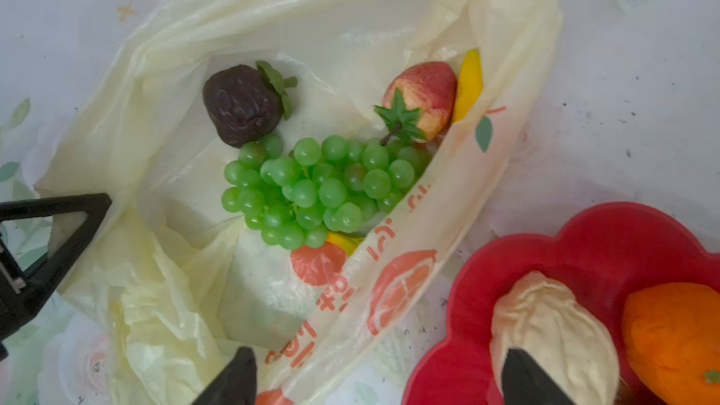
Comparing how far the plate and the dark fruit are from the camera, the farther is the dark fruit.
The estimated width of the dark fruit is 2.0 inches.
